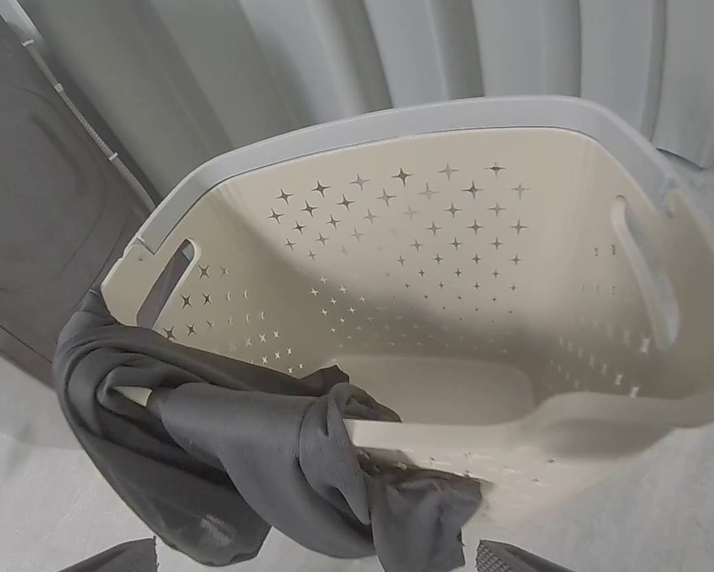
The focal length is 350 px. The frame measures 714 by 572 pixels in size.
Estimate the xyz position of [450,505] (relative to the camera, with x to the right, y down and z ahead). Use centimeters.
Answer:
(5.8, 12.3, 17.3)

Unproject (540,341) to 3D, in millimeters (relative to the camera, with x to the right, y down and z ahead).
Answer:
(217, 57, 386)

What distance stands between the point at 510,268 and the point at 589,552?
1.087ft

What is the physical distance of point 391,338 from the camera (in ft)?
1.66

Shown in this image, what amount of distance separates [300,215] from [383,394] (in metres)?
0.28

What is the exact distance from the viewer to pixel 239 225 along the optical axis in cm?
37.5

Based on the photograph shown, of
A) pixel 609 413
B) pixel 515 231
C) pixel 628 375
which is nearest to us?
pixel 609 413

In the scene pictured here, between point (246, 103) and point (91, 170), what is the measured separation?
31.7 cm

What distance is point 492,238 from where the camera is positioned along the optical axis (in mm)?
340

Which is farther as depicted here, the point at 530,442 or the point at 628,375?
the point at 628,375

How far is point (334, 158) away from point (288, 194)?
0.213 ft

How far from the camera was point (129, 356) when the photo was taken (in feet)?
0.56

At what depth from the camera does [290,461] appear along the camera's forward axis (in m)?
0.14

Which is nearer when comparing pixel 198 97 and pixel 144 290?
pixel 144 290

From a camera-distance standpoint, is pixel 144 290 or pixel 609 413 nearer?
pixel 609 413

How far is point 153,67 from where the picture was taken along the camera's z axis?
23.53 inches

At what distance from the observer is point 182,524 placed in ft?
0.61

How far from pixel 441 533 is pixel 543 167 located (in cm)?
28.6

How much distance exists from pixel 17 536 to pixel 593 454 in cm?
105.2

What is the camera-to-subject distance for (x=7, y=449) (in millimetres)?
631

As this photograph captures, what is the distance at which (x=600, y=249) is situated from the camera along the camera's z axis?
24.5 cm

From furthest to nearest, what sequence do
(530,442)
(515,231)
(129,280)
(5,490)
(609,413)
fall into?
(5,490)
(515,231)
(129,280)
(530,442)
(609,413)

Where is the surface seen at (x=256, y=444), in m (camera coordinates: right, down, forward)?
(-0.047, 0.073, 0.146)
